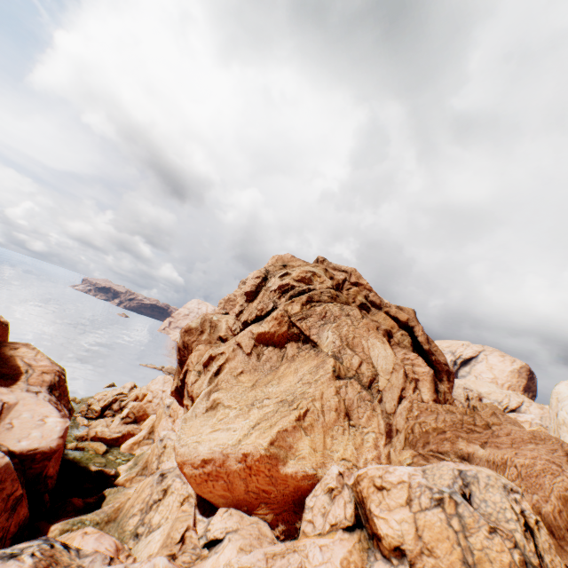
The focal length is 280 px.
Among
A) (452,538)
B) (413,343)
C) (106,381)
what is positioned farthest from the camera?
(106,381)

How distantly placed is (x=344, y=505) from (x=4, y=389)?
98.7 feet

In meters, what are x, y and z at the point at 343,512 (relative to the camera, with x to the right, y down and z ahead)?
(3.70, 14.33, 17.81)

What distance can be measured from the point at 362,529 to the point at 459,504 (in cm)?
587

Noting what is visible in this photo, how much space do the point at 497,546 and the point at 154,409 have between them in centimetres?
5570

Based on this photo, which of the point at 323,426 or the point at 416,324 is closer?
the point at 323,426

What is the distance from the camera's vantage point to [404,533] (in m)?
15.5

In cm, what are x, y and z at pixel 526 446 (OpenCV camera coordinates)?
(1684, 1130, 1970)

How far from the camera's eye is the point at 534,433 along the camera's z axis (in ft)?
70.6

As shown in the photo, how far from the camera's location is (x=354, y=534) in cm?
1706

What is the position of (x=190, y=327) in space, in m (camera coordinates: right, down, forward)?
(-15.18, 6.98, 46.03)

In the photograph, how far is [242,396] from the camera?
983 inches

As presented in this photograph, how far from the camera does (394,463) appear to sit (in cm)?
2255

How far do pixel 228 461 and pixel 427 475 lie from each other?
13533mm

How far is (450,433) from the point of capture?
22766mm

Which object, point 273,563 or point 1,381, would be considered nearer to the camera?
point 273,563

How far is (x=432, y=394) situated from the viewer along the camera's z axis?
3023cm

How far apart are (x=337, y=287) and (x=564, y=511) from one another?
25635 millimetres

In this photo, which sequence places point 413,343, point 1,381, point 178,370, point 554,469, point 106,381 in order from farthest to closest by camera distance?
1. point 106,381
2. point 178,370
3. point 413,343
4. point 1,381
5. point 554,469

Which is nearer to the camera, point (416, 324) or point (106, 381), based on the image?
point (416, 324)

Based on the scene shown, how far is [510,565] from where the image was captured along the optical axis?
1405cm

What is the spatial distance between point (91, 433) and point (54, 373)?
20890 millimetres

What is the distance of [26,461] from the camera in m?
22.3
